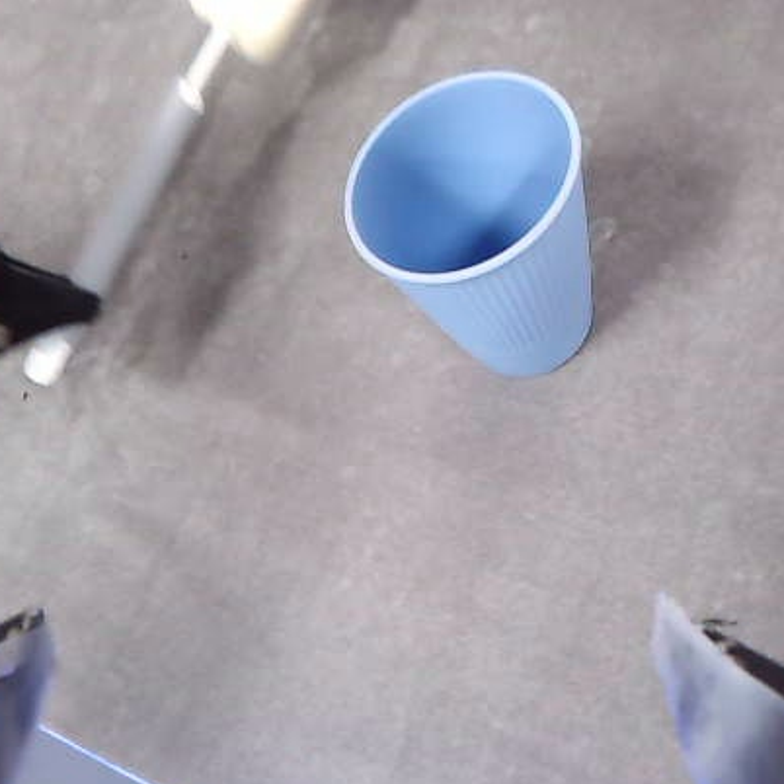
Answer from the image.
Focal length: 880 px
The brush at (143,186) — how much sideways and how much up or down to line up? Round it.
Answer: Shift 0.13 meters left and 0.04 meters up.
Going 0.2 meters along the direction the fingers point: short of the brush at (143,186) still?
Answer: yes
